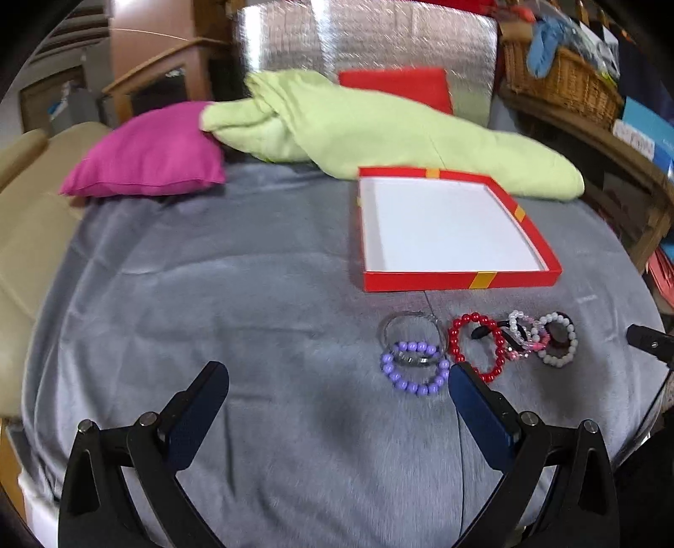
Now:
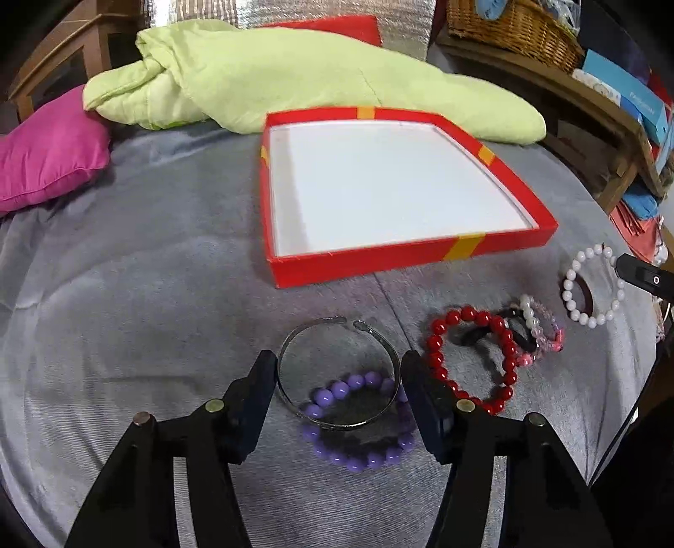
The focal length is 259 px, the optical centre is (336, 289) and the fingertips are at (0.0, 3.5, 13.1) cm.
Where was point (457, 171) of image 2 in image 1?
[495, 226]
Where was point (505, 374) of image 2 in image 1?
[497, 359]
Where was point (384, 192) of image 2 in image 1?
[438, 239]
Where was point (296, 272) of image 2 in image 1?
[378, 282]
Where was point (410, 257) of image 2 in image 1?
[448, 282]
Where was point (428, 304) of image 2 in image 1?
[454, 312]
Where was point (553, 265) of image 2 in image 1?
[555, 299]
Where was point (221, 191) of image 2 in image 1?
[327, 222]
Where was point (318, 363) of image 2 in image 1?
[388, 334]
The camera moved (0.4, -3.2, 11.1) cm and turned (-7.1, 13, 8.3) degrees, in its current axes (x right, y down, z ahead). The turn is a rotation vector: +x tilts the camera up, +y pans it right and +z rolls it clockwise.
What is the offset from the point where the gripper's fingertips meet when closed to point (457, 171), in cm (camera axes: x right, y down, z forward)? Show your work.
Same point in image 1: (495, 226)
Lens distortion: too large to triangulate
Estimated depth ≈ 25.7 cm
Right of the camera ≈ 14.2 cm
Down from the camera ≈ -13.8 cm
Offset = (right, down, depth) − fingertips = (14.2, -13.8, 25.7) − (0.0, 3.5, 13.1) = (14.2, -17.3, 12.6) cm
Is that point where the fingertips would close? no
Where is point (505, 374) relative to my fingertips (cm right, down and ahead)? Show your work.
Same point in image 1: (497, 359)
Lens distortion: noticeable, but triangulation still works here
Corrected for the turn = (497, 359) rotated by (7.1, -13, -8.3) degrees = (427, 303)
Parallax in x = 427 − 505 = -78 px
Pixels from centre = 427 − 336 = 91 px
Depth = (focal length × move right − pixels from centre × move ahead) ÷ parallax = (259 × 0.4 − 91 × 11.1) ÷ (-78) = (103.6 − 1010.1) ÷ (-78) = -906.5 ÷ (-78) = 11.6 cm
Right of the camera ≈ 9.4 cm
Down from the camera ≈ 4.8 cm
Offset = (right, down, depth) − fingertips = (9.4, 4.8, 11.6) − (0.0, 3.5, 13.1) = (9.4, 1.3, -1.5) cm
Is that point where the fingertips would close? no
